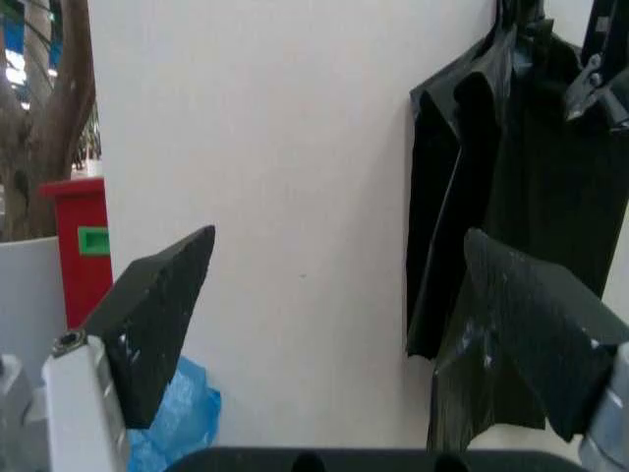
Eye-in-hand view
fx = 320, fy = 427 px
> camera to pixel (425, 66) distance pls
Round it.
approx. 44cm
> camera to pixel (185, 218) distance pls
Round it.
approx. 45cm
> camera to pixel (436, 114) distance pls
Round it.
approx. 40cm
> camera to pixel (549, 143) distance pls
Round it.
approx. 42cm
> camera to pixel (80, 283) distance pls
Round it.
approx. 60cm
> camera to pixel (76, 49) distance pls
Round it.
approx. 69cm
